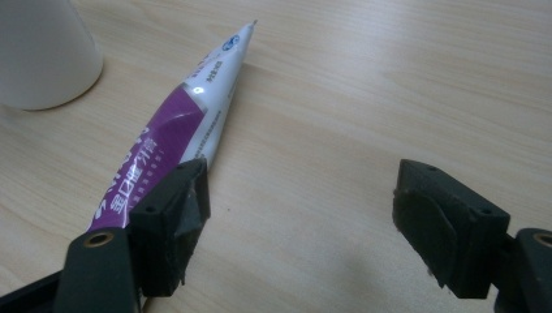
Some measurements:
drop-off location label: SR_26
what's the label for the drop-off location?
The drop-off location label is SR_26.
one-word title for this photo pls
Toothpaste
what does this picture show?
A purple and white tube lies on a light wood-look surface between dark gripper fingers, with part of a white rounded object at the top left.
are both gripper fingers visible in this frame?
Yes, both are visible.
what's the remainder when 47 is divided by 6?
The remainder is 5.
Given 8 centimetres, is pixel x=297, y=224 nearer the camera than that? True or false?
false
